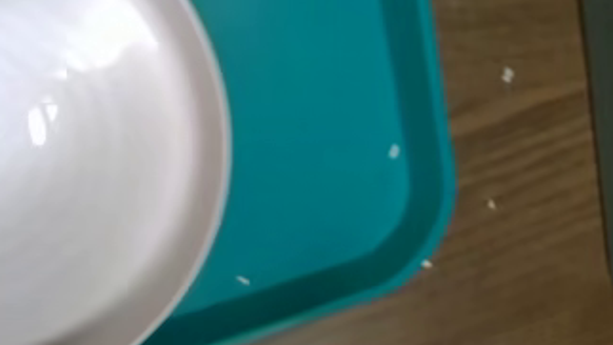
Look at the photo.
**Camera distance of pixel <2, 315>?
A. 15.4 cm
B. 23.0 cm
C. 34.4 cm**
B

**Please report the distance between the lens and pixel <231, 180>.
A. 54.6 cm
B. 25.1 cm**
B

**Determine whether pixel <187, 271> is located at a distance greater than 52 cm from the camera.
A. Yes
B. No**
B

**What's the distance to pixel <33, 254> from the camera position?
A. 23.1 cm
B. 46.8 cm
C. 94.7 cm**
A

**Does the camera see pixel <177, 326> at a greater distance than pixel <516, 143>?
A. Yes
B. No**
B

